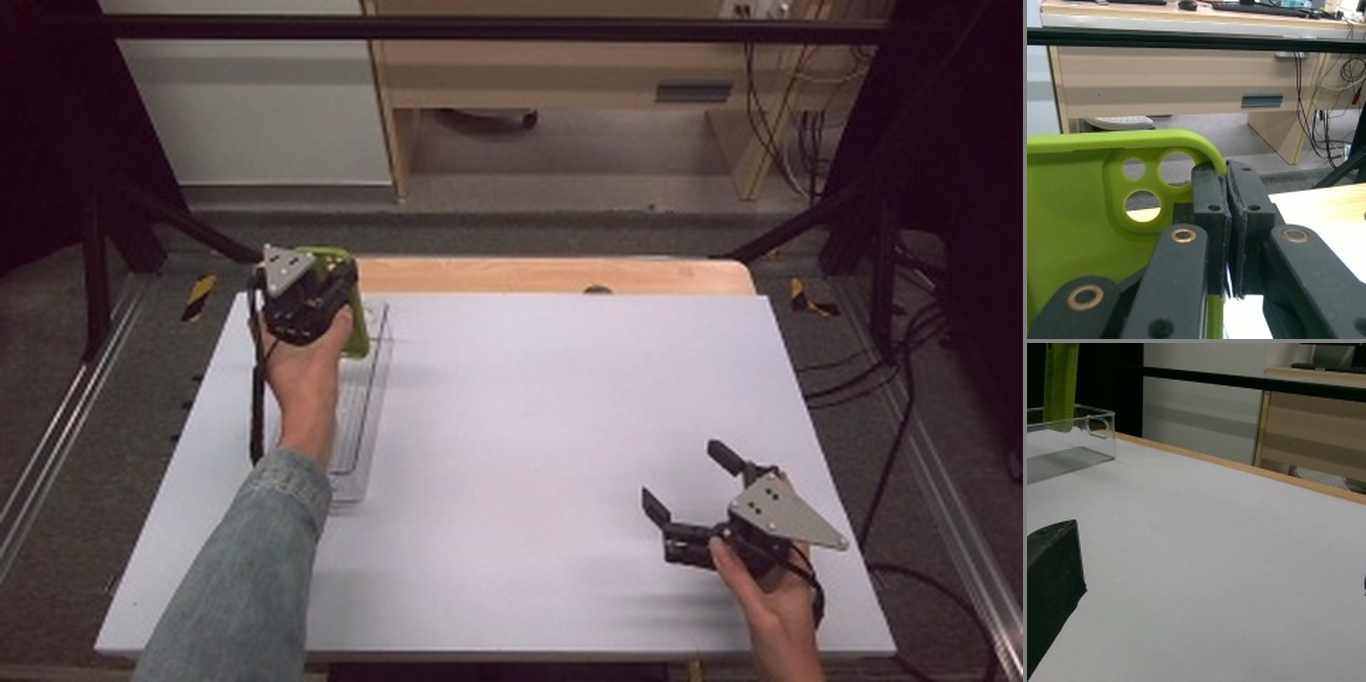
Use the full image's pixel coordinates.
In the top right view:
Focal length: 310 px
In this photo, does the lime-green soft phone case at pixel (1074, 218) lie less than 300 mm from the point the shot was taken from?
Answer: yes
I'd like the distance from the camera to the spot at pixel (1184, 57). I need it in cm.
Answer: 127.0 cm.
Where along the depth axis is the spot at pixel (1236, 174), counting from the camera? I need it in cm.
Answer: 10.3 cm or so.
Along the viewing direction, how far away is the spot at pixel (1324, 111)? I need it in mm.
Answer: It's about 1638 mm away.
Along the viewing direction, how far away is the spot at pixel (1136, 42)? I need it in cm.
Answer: It's 87.6 cm away.
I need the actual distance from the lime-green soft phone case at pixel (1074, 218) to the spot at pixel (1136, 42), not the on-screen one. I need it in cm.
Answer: 86.1 cm or so.
